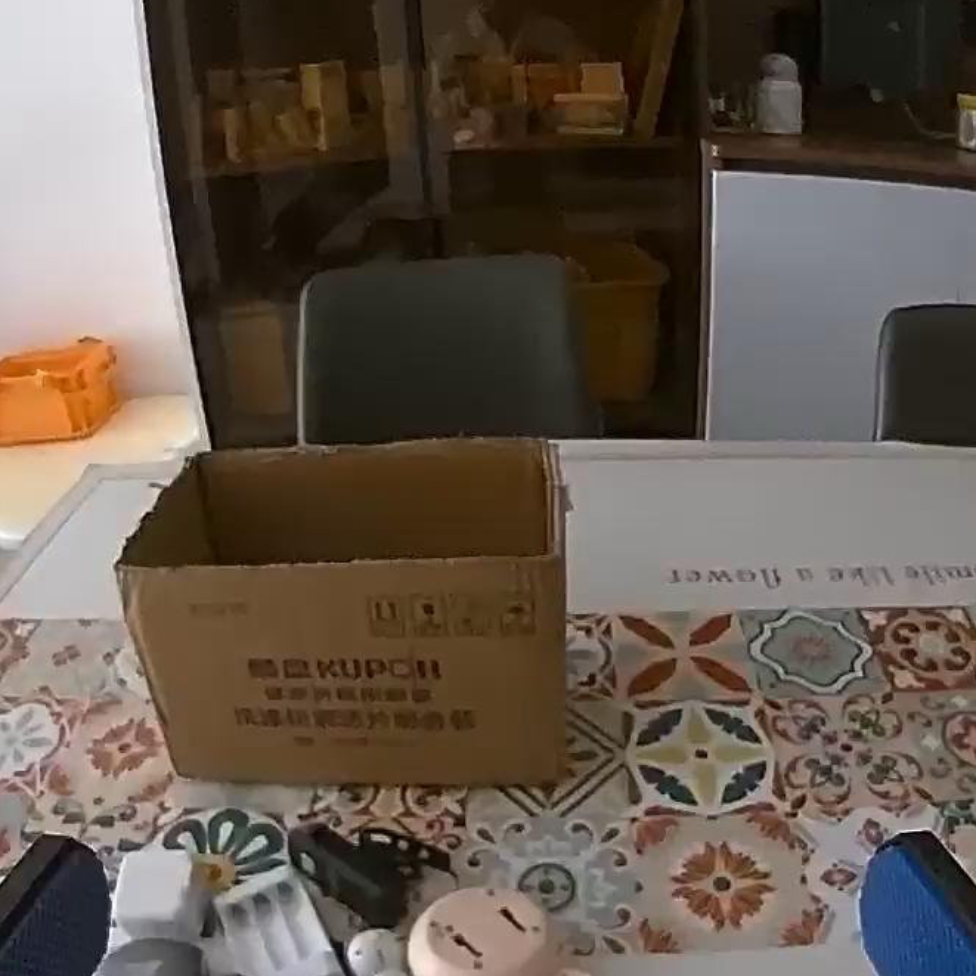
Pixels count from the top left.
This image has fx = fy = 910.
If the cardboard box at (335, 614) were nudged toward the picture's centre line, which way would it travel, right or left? right
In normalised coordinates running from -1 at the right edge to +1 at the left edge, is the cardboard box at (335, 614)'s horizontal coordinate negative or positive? positive
